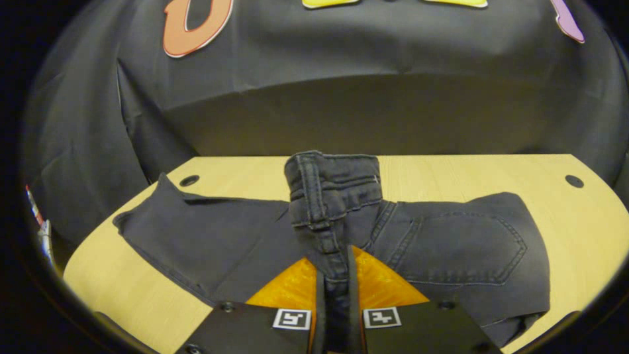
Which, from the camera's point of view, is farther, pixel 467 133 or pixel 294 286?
pixel 467 133

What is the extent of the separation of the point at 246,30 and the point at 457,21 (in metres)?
0.422

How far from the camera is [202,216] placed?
31.5 centimetres

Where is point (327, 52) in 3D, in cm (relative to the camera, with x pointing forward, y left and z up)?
(32.7, -1.9, 26.0)

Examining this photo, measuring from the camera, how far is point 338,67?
0.341m

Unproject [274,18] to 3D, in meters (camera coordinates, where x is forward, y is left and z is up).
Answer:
(0.306, 0.092, 0.357)

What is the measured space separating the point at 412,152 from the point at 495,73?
0.274 metres

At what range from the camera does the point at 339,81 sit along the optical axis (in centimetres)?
35.7

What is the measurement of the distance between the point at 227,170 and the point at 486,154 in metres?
0.636

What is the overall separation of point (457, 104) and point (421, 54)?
0.435 ft

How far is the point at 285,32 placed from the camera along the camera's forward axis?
321 mm

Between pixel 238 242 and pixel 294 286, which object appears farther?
pixel 238 242

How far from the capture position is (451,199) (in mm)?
282

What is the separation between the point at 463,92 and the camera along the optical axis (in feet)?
0.971

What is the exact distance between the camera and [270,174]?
45.8cm

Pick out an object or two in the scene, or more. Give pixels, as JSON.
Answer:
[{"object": "pale wooden table", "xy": [558, 219]}]

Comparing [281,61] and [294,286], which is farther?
[281,61]

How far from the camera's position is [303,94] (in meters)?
0.394
